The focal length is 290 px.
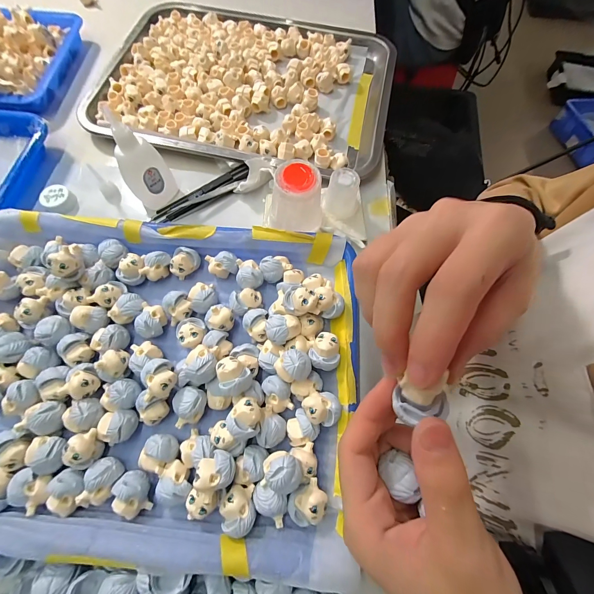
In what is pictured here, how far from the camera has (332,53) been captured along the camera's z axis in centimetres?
37.7

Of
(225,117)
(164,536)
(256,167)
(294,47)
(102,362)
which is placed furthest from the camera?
(294,47)

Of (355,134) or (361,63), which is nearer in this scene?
(355,134)

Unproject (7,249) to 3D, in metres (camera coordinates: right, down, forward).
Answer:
(-0.264, -0.044, 0.263)

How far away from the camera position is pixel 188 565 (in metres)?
0.179

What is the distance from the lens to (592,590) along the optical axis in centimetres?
12.4

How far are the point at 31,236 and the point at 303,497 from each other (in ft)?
1.077

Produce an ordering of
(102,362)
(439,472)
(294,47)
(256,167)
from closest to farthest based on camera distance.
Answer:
(439,472), (102,362), (256,167), (294,47)

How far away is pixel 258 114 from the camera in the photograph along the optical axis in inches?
13.98

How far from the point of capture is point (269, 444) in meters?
0.214

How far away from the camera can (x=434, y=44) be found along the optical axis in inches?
30.30

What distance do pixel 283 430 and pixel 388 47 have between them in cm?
48.6

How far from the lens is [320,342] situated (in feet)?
0.723

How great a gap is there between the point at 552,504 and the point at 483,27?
3.588 ft

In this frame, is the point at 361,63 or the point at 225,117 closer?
the point at 225,117

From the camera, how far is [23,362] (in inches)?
8.99

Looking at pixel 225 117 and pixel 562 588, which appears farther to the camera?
pixel 225 117

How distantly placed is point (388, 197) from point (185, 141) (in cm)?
23.5

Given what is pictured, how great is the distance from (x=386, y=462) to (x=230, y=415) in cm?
10.8

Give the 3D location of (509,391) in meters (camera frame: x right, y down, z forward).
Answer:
(0.143, 0.063, 0.194)

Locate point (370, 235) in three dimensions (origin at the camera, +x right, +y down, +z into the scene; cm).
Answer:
(7.6, -6.3, 29.8)

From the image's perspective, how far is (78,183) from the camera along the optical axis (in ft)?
1.038

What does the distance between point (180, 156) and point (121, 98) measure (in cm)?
11.5
